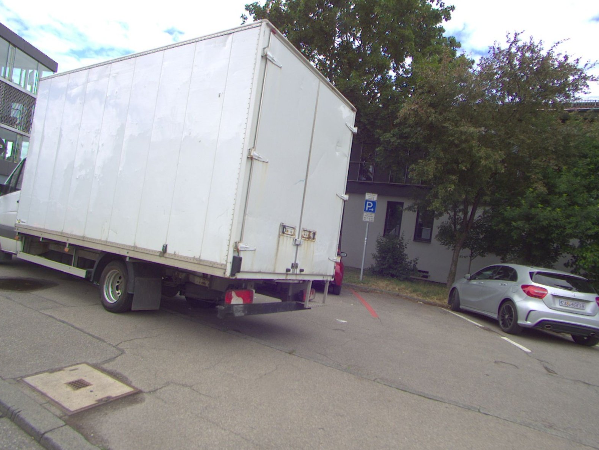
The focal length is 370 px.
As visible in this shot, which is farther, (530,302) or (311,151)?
(530,302)

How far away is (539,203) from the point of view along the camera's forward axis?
413 inches

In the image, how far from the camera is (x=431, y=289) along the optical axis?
13.4 m

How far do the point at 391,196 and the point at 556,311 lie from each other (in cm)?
1209

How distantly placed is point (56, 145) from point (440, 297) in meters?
11.3

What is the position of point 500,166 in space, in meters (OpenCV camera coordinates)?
(5.51, -1.53, 10.23)

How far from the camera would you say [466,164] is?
10.4m

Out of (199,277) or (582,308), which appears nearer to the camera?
(199,277)

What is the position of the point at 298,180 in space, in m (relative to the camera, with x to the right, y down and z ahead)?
(-0.02, -0.52, 4.57)

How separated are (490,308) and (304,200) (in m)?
5.97

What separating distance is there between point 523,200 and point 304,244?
872 centimetres

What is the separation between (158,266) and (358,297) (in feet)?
19.6

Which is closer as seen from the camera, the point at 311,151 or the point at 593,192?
the point at 311,151

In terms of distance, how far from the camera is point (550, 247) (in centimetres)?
1101

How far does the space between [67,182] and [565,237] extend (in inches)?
460

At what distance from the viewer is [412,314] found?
834cm

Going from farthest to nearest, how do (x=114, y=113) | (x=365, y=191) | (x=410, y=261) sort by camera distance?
(x=365, y=191)
(x=410, y=261)
(x=114, y=113)

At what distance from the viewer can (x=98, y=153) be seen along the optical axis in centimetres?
525

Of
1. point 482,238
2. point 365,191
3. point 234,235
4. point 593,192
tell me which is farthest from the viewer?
point 365,191

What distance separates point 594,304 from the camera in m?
7.05

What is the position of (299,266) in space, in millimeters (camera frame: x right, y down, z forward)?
(3, 508, 4699)

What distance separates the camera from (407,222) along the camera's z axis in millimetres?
18245

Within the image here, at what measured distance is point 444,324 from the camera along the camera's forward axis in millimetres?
7532
